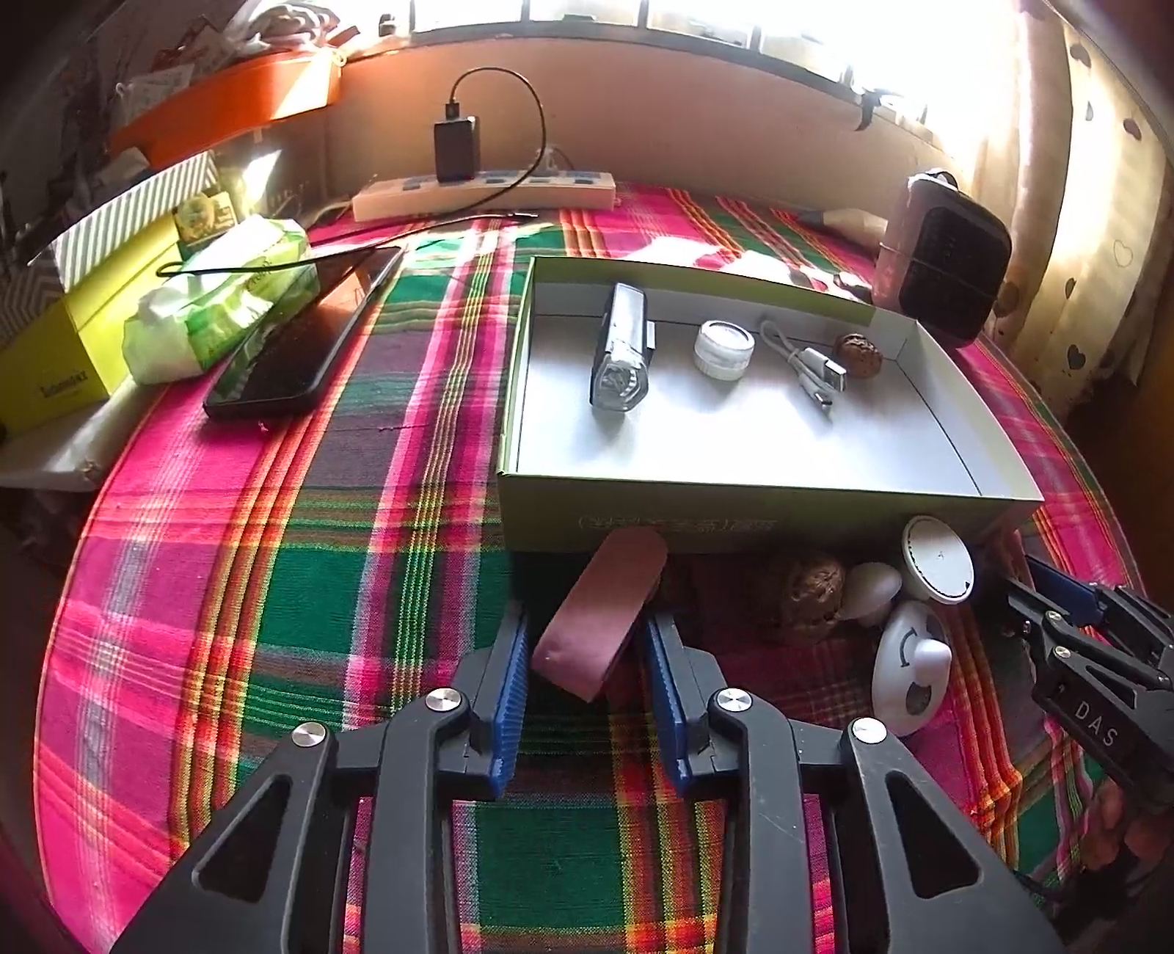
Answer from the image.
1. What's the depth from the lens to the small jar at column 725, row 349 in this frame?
191 mm.
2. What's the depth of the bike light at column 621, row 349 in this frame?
163 mm.
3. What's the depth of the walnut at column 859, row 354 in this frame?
203 mm.
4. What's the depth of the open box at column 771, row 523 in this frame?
129 mm.
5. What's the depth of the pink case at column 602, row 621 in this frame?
107 mm.
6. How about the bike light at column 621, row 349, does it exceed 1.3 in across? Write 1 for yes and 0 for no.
0
